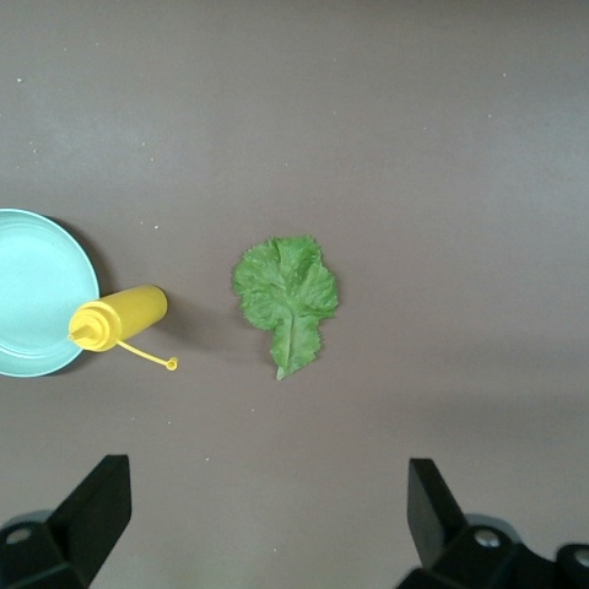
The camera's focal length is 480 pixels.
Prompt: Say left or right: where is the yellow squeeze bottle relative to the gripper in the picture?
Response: Left.

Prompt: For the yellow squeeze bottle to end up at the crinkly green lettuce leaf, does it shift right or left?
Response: Right.

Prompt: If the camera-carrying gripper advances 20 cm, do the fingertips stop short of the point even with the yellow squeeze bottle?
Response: Yep.

